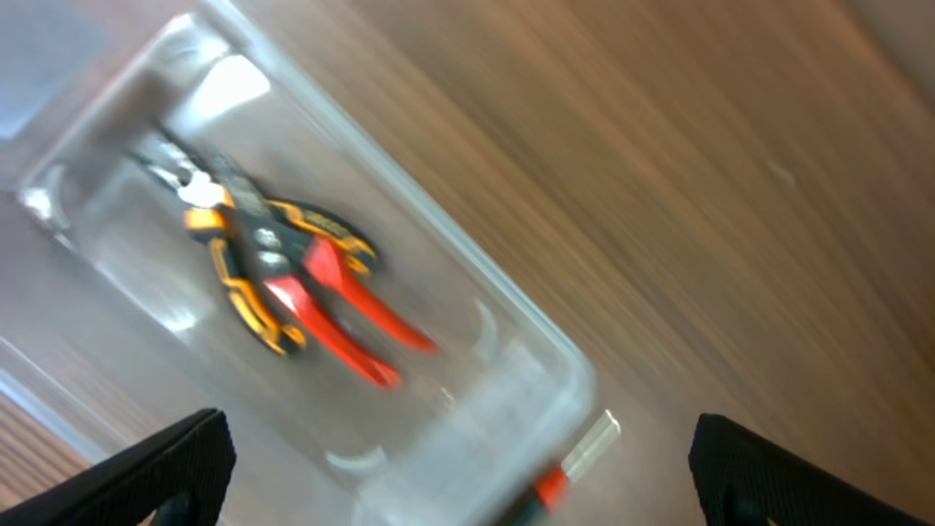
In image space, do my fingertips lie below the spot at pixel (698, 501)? no
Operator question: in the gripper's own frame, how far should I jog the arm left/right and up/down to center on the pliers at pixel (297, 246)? left 9.8cm / down 3.6cm
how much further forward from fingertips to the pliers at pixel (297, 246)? 18.3cm
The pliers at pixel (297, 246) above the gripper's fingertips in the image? yes
